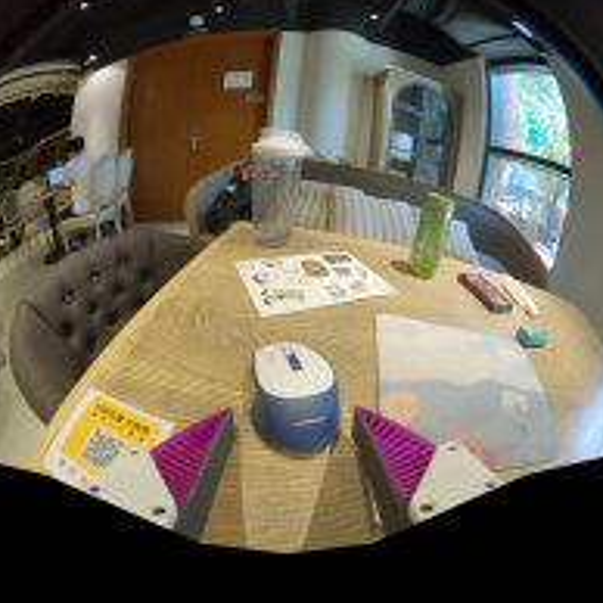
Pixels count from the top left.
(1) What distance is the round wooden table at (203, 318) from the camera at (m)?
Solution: 0.309 m or so.
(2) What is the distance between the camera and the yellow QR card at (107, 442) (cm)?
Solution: The camera is 15.4 cm from the yellow QR card at (107, 442).
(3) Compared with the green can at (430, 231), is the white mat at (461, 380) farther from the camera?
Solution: no
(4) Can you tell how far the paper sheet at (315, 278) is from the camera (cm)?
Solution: Approximately 42.2 cm.
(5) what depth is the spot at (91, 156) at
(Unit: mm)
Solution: Roughly 1607 mm from the viewpoint.
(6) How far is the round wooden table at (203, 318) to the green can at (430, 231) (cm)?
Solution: Just about 39.4 cm.
